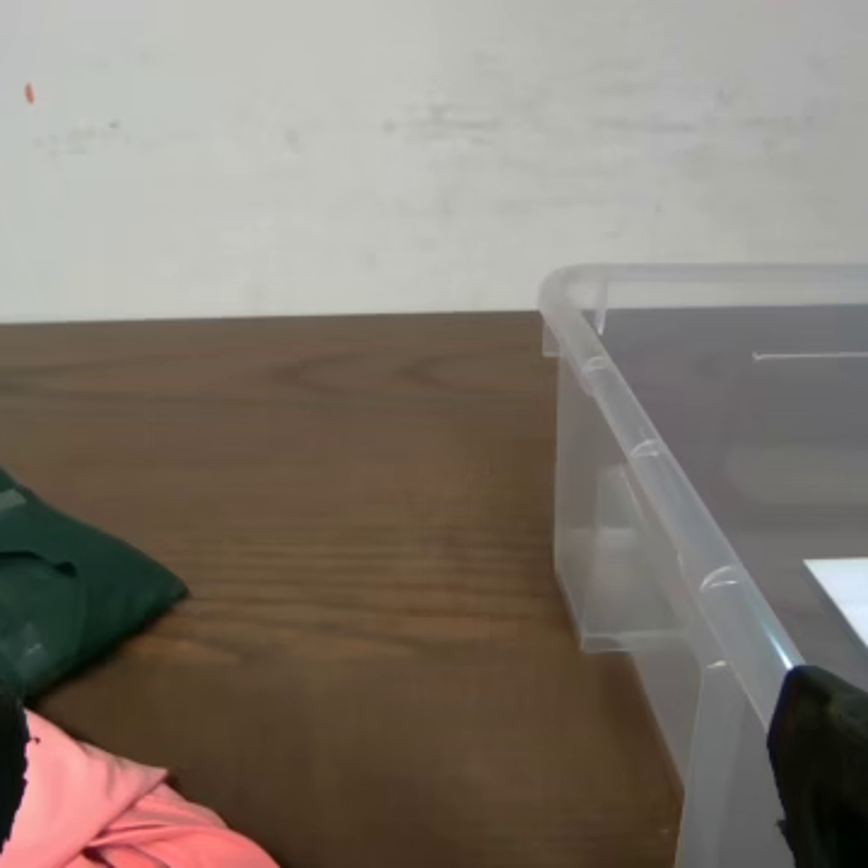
1. If a curtain were drawn across the photo starting from the left edge, would the container at 823,411 be hidden before the centre is?
A. yes
B. no
B. no
2. Would the green garment at 8,601 have to move leftward in the picture to reach its centre?
A. yes
B. no
B. no
